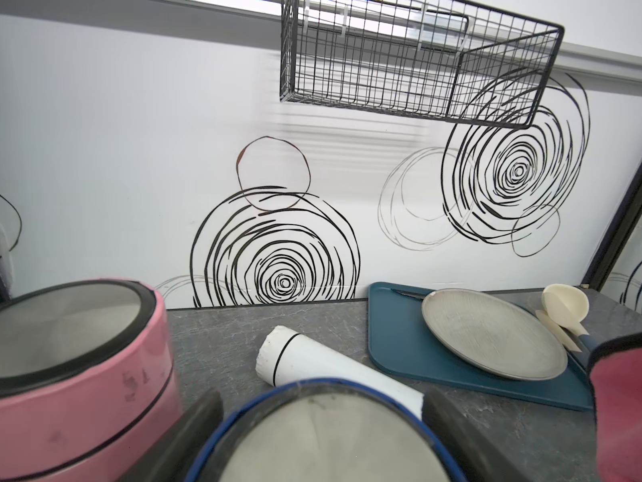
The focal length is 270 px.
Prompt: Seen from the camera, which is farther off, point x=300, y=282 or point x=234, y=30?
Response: Point x=300, y=282

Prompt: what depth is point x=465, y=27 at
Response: 37.8 centimetres

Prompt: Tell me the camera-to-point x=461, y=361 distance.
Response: 38.7 centimetres

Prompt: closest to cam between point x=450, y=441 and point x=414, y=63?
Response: Point x=450, y=441

